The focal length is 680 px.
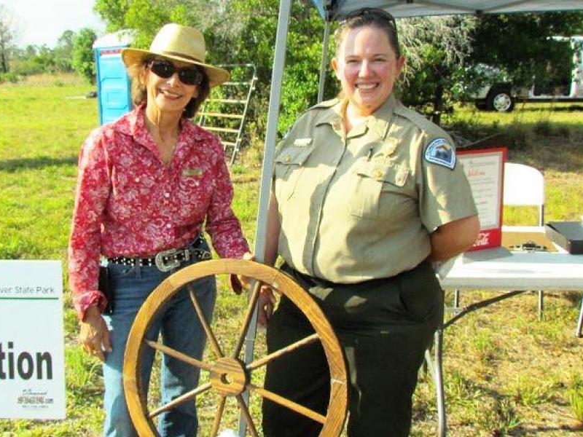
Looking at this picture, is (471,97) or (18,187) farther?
(471,97)

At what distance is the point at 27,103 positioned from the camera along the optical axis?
23.7 meters

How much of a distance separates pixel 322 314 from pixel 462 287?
1.31 metres

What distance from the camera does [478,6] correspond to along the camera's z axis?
461 cm

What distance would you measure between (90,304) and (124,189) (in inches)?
14.5

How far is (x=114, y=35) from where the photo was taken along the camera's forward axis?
1208 cm

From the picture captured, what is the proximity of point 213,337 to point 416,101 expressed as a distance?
348 inches

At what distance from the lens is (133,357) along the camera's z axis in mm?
1982

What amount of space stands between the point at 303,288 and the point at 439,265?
0.72 meters

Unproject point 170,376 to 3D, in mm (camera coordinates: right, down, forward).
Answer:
(-406, 530, 2249)

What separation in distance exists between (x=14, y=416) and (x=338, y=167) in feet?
5.90

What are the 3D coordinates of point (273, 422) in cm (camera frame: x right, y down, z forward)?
(-6, 66, 220)

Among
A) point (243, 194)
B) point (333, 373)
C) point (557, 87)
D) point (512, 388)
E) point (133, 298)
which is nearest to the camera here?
point (333, 373)

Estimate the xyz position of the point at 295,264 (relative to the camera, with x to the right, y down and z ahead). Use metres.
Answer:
(0.01, 0.14, 2.08)

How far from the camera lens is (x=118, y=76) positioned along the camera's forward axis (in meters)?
10.6

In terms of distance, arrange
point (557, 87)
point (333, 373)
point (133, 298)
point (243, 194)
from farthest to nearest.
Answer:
point (557, 87)
point (243, 194)
point (133, 298)
point (333, 373)

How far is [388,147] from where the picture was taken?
1.91 metres

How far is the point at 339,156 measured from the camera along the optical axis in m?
2.00

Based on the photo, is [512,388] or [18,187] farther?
[18,187]

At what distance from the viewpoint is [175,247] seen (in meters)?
2.12

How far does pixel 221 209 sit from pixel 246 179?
22.1 ft

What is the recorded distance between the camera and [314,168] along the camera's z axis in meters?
2.03

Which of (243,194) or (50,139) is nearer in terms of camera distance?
(243,194)
